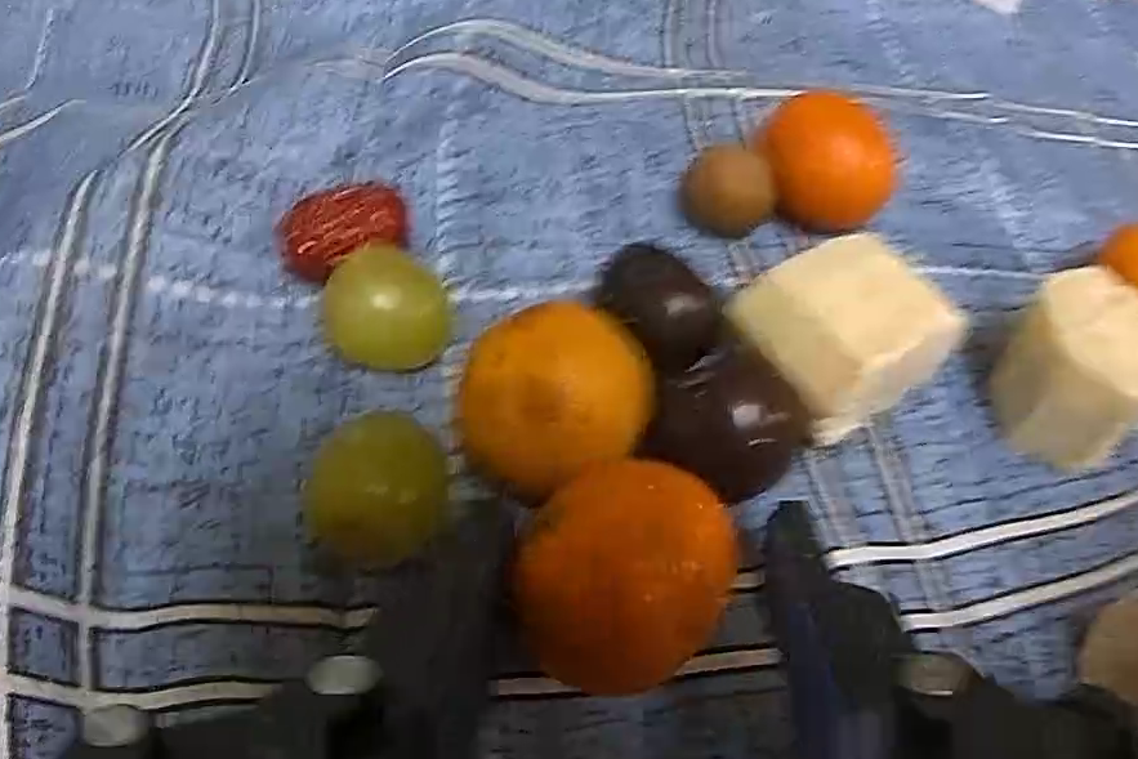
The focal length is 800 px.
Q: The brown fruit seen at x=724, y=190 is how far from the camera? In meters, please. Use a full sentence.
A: The estimated depth of the brown fruit seen at x=724, y=190 from the camera is 0.180 meters.
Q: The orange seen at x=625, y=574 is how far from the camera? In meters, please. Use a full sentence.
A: The estimated depth of the orange seen at x=625, y=574 from the camera is 0.102 meters.
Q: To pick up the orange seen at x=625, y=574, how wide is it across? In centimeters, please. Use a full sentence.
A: The orange seen at x=625, y=574 measures 3.5 centimeters across.
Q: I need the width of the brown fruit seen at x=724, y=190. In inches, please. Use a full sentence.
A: Side to side, the width of the brown fruit seen at x=724, y=190 is about 0.8 inches.
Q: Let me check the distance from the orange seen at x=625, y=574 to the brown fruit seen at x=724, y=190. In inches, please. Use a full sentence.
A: The direct distance between the orange seen at x=625, y=574 and the brown fruit seen at x=724, y=190 works out to 4.0 inches.
